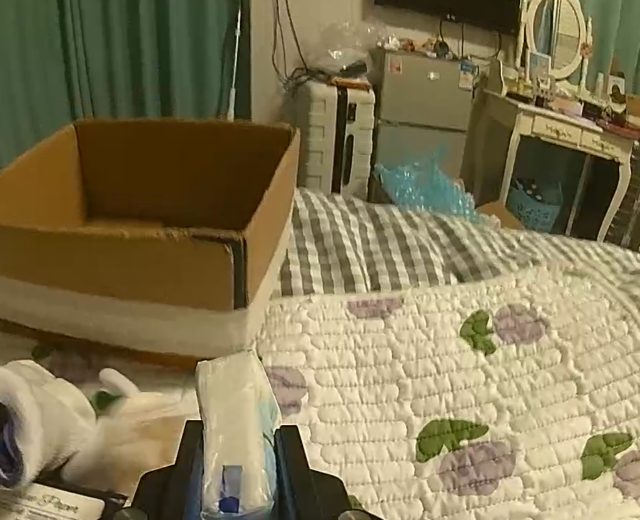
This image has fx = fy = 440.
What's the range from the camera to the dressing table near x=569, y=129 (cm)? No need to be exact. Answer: 166
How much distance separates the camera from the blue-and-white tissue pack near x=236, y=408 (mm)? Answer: 106
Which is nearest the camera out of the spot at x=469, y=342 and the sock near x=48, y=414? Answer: sock near x=48, y=414
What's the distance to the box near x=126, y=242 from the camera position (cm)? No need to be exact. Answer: 21
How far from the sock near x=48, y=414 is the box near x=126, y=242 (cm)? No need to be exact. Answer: 10
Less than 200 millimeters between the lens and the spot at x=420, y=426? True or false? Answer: false
